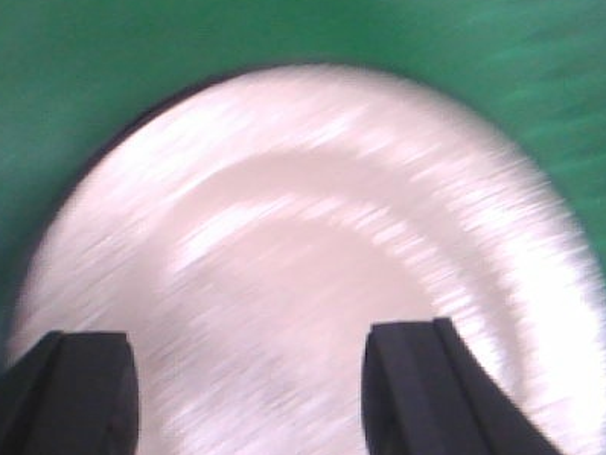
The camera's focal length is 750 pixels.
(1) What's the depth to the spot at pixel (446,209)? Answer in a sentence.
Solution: Along the camera's viewing axis, the spot at pixel (446,209) is 29.6 centimetres out.
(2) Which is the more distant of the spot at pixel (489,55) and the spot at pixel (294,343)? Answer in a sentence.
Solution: For the spot at pixel (489,55) versus the spot at pixel (294,343), the deeper object is the spot at pixel (489,55).
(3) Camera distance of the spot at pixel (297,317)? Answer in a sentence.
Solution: Measured from the camera, the spot at pixel (297,317) is 27.5 centimetres away.
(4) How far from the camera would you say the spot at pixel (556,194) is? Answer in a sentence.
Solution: In this image, the depth of the spot at pixel (556,194) is roughly 34.7 centimetres.
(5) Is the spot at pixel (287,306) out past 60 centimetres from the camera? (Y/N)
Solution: N
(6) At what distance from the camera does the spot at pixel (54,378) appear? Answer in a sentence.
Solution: Seen from the camera, the spot at pixel (54,378) lies at a depth of 9.8 centimetres.
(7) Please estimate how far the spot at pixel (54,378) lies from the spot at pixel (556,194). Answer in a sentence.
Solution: distance from the spot at pixel (54,378) to the spot at pixel (556,194) is roughly 29.1 centimetres
